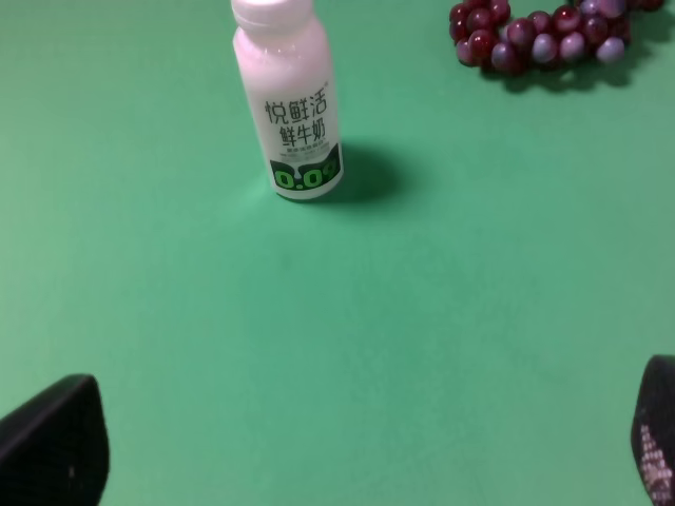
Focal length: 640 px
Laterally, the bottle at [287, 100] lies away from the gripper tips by 3.1 centimetres to the left.
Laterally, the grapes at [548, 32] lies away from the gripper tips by 13.1 centimetres to the right.
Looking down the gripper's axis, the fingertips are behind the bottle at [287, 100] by 23.6 centimetres.
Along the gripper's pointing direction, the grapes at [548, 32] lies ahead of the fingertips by 33.7 centimetres.
